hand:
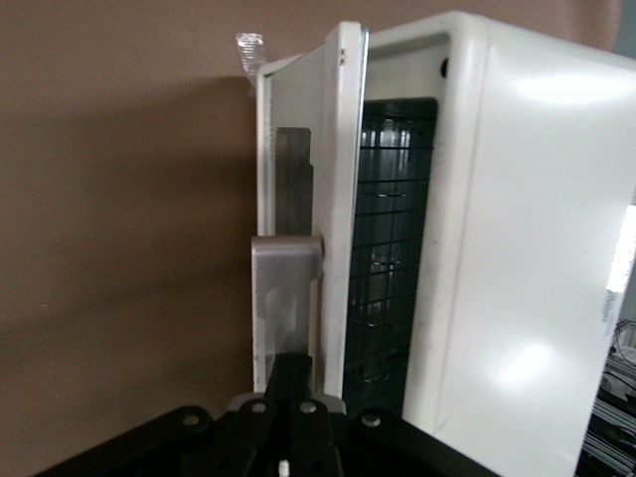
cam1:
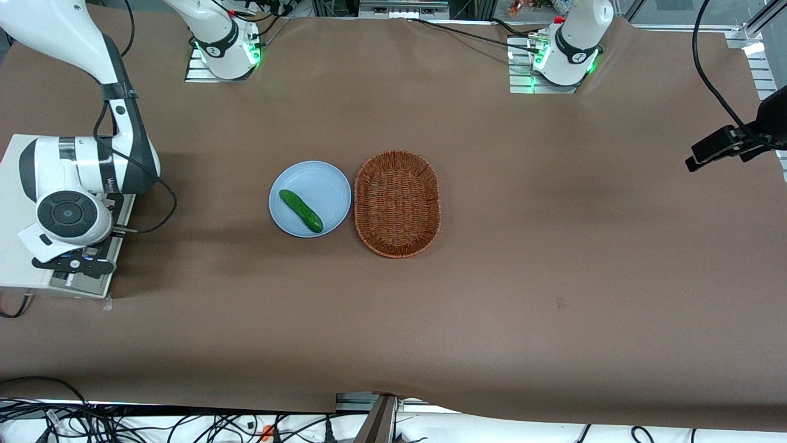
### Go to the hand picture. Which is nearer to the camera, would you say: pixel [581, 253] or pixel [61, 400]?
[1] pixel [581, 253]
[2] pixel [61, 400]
1

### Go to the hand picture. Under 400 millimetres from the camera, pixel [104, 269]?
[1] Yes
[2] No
1

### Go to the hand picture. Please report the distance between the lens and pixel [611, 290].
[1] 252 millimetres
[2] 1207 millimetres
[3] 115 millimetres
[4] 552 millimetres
1

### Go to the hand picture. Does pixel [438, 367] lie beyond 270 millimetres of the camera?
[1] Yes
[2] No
2

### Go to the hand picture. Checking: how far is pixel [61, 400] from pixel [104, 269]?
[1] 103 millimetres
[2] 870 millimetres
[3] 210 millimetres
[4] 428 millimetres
1

